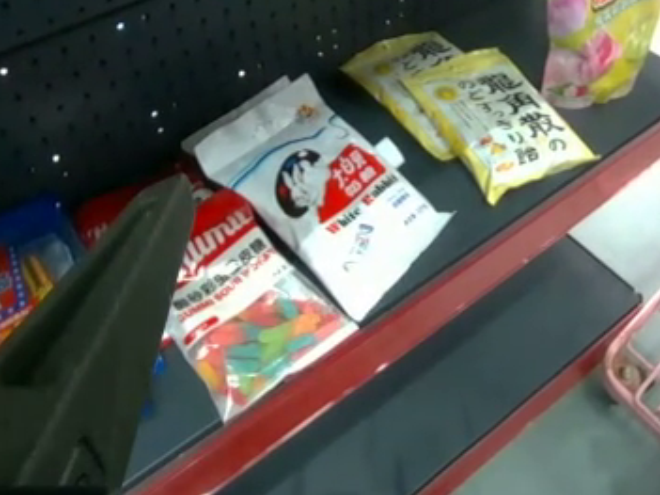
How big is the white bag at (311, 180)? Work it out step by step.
Actual span ~ 20.8 cm
Endpoints: (243, 115), (404, 270)
Span in pixels = sqrt((404 - 243)**2 + (270 - 115)**2) = 223 px
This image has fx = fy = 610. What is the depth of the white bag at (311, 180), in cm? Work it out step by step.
Depth = focal length * actual span / span in pixels = 610 * 20.8 / 223 = 56.9 cm
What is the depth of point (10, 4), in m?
0.462
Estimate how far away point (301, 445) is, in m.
0.821
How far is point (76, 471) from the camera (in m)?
0.077
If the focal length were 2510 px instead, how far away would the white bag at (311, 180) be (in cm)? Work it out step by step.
Depth = focal length * actual span / span in pixels = 2510 * 20.8 / 223 = 234.1 cm
